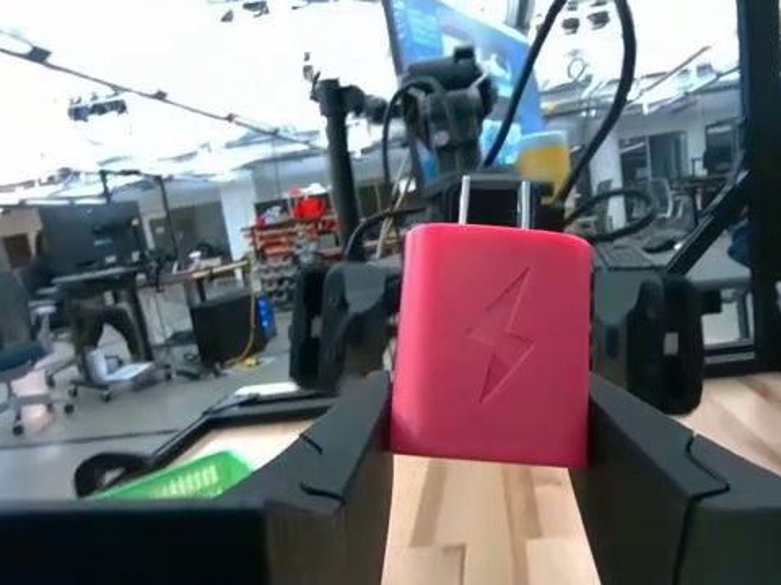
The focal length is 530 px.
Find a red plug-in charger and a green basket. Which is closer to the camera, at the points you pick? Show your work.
Red plug-in charger: pixel (490, 400), depth ≈ 7.9 cm
Green basket: pixel (200, 478), depth ≈ 47.0 cm
Comparison: 7.9 < 47.0
Closer: red plug-in charger
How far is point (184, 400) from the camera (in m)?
3.748
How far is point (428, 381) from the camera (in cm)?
7.9
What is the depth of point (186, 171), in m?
4.906
